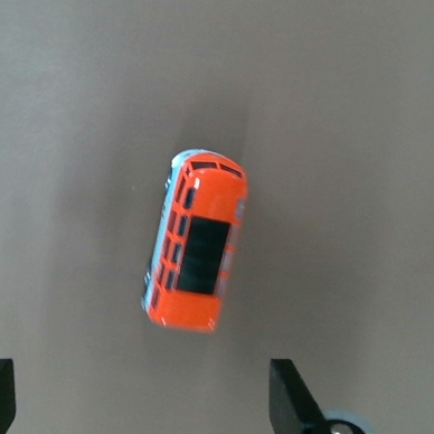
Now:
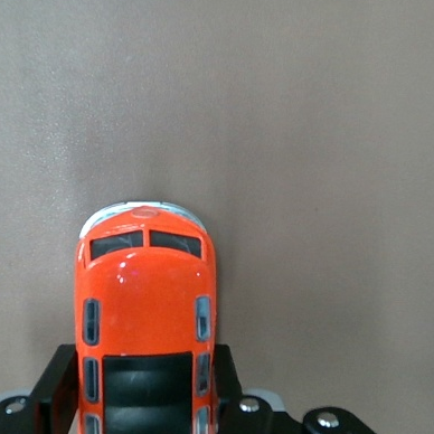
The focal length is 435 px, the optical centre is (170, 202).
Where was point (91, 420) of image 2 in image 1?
moved
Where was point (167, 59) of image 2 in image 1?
[201, 362]
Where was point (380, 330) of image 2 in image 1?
out of view
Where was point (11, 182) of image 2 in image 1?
[112, 417]
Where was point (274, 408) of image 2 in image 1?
on the gripper
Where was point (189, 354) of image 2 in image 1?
moved
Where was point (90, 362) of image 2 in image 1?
moved
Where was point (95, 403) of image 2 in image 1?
moved
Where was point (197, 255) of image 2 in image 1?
moved
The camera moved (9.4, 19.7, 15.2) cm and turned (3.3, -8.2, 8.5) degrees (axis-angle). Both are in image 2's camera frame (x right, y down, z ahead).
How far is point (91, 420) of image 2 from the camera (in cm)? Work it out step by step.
In image 1: it moved, so can't triangulate
Estimated depth: about 13.3 cm
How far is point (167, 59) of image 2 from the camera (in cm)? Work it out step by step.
In image 1: (201, 362)
Lens distortion: small
With the camera's turn undone = (201, 362) rotated by (-3.3, 8.2, -8.5) degrees = (293, 384)
Parallax in y = 384 - 59 = 325 px
Pixels from centre = 384 - 202 = 182 px
Depth = (focal length * move down - pixels from centre * move ahead) / parallax = (435 * 19.7 - 182 * 15.2) / 325 = (8569.5 - 2766.4) / 325 = 5803.1 / 325 = 17.9 cm
